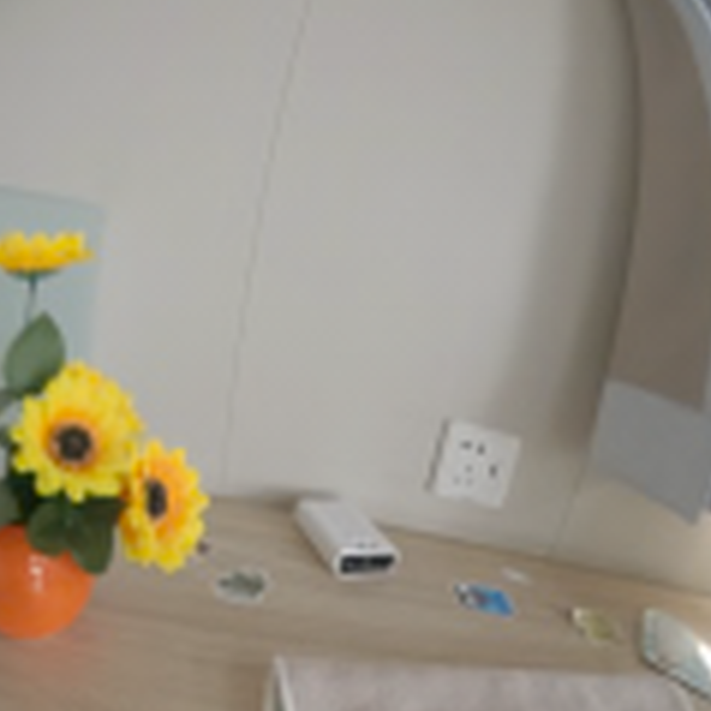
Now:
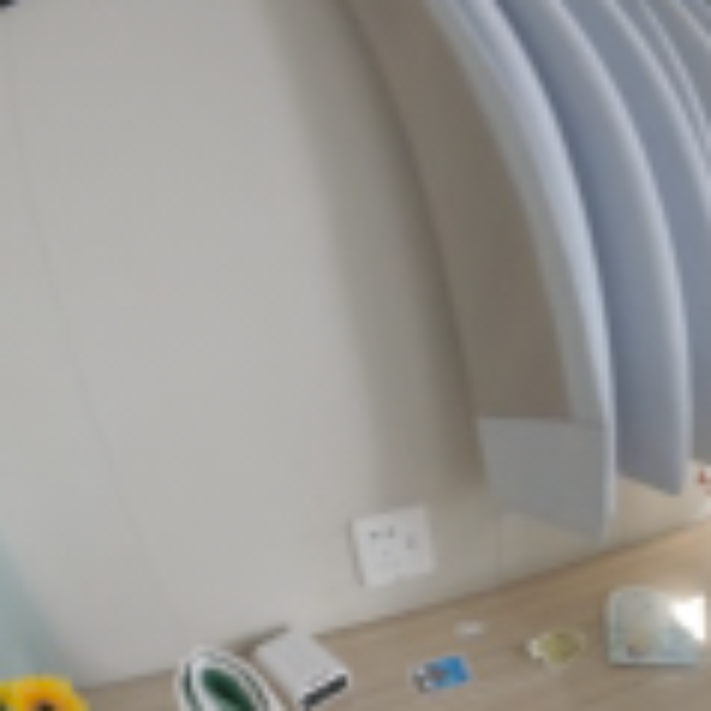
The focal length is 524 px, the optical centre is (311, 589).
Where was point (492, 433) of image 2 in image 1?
[620, 397]
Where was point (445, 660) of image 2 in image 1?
[489, 589]
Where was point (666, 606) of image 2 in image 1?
[693, 642]
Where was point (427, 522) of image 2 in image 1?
[516, 458]
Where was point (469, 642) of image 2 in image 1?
[513, 586]
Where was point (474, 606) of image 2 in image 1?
[522, 562]
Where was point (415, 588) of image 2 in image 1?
[474, 519]
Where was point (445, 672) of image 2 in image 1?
[487, 598]
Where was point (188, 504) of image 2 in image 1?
[308, 326]
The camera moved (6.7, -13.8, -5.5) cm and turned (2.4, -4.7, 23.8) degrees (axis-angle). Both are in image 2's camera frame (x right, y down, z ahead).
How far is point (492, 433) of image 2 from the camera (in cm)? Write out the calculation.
In image 1: (620, 397)
Lens distortion: too large to triangulate
Depth ≈ 47.7 cm
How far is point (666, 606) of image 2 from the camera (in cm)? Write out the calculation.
In image 1: (693, 642)
Lens distortion: too large to triangulate
Depth ≈ 52.7 cm
